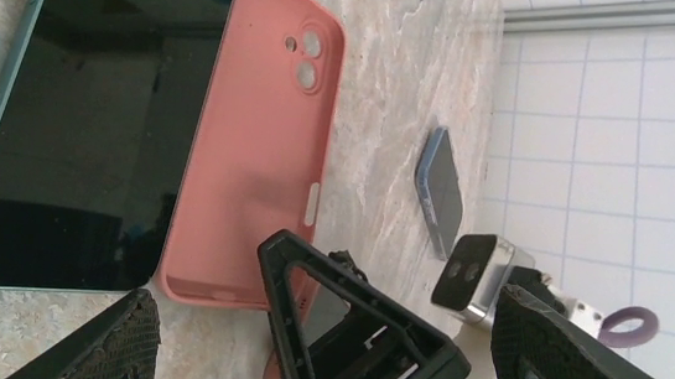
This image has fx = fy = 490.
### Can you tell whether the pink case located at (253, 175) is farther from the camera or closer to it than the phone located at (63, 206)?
farther

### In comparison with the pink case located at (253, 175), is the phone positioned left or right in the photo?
left

